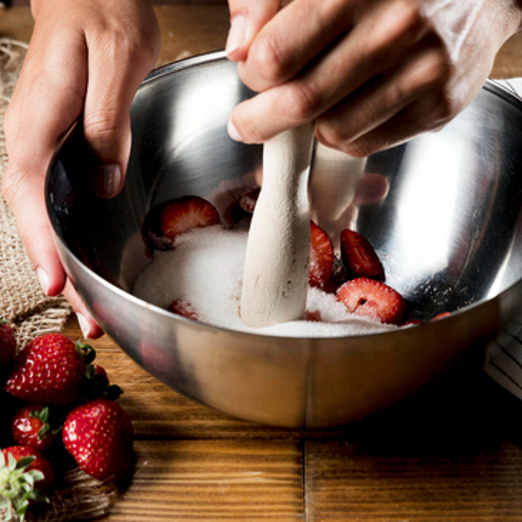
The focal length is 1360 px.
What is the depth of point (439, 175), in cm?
66.7
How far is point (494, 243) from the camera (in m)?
0.637
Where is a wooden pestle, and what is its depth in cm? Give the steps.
Location: (279, 233)
Endpoints: (268, 325), (292, 129)
Apparent size = √((292 − 268)² + (325 − 129)²) = 197 px
True size ≈ 8.6 cm
Depth = focal length × true size ÷ apparent size = 1360 × 8.6 ÷ 197 = 59.4 cm
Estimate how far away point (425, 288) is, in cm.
65.4
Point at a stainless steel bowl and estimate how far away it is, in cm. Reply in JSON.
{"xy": [419, 229], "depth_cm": 66.9}
